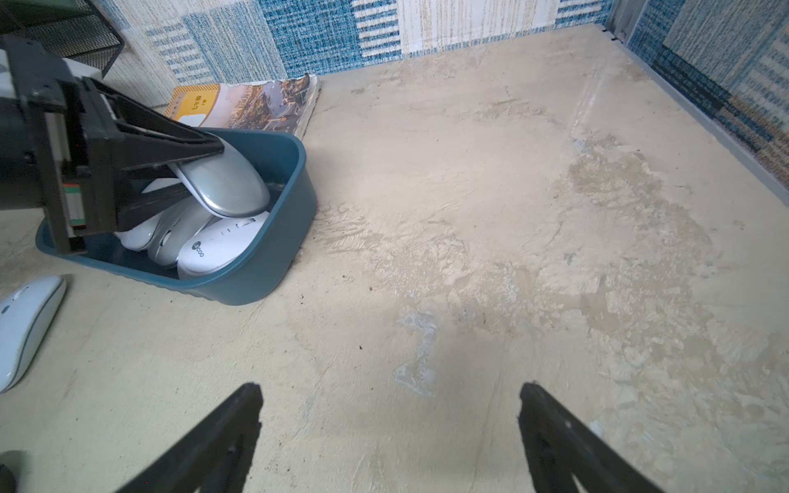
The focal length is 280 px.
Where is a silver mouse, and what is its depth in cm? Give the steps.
Pixel: (231, 187)
Endpoints: (200, 203), (249, 162)
Size in pixels = sqrt((249 - 200)**2 + (203 - 162)**2) = 64 px
Physical size ~ 5.7 cm
Depth = focal length * physical size / size in pixels = 280 * 5.7 / 64 = 24.9 cm
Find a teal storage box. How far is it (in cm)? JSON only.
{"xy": [273, 264], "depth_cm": 24.3}
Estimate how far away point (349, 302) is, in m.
0.244
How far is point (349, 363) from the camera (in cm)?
21.6
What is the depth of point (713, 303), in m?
0.200
